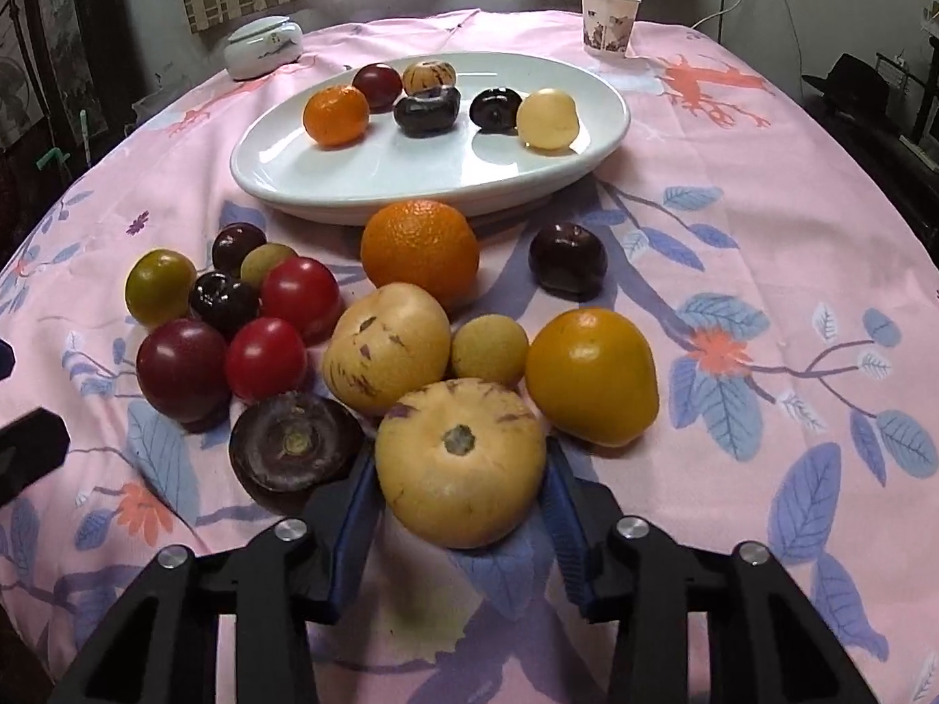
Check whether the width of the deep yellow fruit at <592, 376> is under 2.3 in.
Yep.
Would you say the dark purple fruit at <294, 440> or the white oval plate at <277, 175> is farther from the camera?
The white oval plate.
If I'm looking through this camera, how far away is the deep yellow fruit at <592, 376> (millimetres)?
106 mm.
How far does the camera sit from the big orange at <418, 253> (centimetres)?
14.1 cm.
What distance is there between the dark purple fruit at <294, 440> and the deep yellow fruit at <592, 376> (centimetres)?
8.6 cm.
